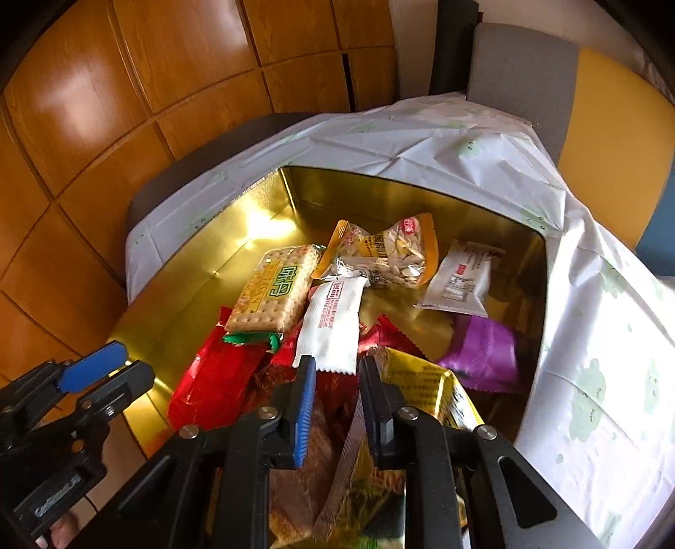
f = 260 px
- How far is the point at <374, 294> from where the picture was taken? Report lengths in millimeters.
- Roughly 200 millimeters
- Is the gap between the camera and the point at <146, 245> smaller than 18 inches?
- Yes
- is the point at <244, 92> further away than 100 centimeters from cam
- No
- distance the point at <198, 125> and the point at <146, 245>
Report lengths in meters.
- Roughly 0.533 meters
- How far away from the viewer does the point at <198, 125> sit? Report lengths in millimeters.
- Roughly 592 millimeters
